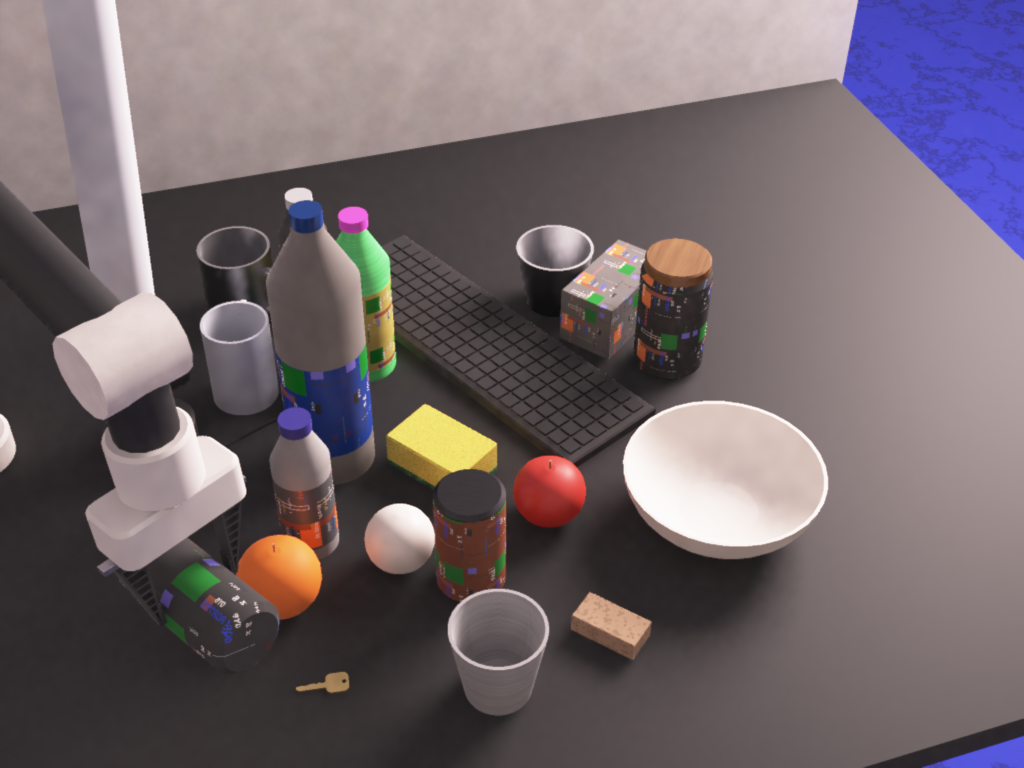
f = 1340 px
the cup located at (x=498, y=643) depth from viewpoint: 1.20 m
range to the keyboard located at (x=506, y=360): 1.50 m
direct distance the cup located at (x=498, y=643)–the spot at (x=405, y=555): 0.12 m
